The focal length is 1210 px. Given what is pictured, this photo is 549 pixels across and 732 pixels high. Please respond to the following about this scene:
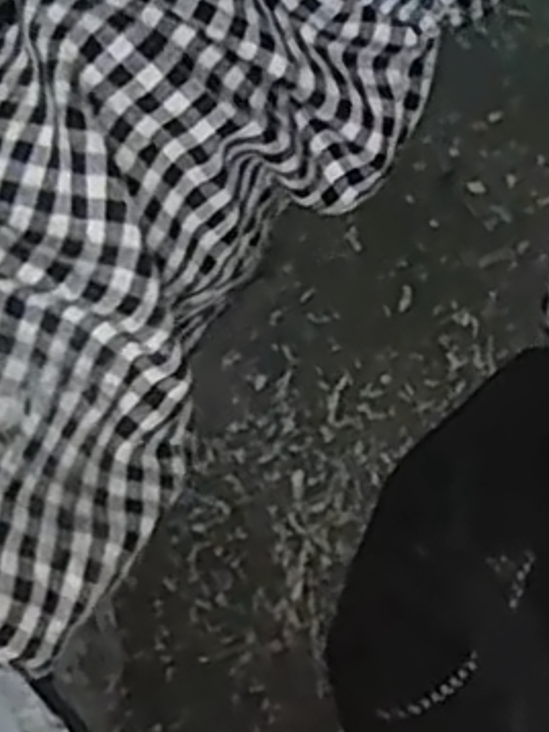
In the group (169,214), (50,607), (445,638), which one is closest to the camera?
(50,607)

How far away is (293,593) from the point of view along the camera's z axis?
1132 millimetres

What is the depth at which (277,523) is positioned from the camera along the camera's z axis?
3.825ft

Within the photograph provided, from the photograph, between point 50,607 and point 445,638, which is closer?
point 50,607

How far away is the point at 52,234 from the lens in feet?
1.022

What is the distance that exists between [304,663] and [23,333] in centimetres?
84.5

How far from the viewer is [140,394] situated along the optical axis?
0.334 meters

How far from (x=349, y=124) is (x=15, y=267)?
4.40 inches

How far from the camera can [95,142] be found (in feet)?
1.001

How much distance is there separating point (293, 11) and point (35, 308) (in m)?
0.116

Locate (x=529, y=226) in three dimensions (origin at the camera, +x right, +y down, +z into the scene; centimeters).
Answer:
(28.5, -15.6, 132.7)

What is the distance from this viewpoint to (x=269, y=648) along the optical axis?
110.5 centimetres

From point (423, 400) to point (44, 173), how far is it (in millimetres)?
942

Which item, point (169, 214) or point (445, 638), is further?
point (445, 638)

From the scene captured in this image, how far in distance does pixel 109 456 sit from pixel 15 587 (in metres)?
0.054

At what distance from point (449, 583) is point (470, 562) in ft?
0.036

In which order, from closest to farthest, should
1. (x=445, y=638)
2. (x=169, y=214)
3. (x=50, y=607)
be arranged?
(x=50, y=607) < (x=169, y=214) < (x=445, y=638)

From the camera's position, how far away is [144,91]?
1.042 ft

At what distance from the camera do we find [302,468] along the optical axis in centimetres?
120.0

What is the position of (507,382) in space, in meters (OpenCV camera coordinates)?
(0.095, 0.006, 0.489)

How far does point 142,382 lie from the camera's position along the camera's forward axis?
33.3 cm

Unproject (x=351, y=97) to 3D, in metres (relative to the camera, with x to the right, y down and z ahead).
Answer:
(0.023, -0.080, 0.354)
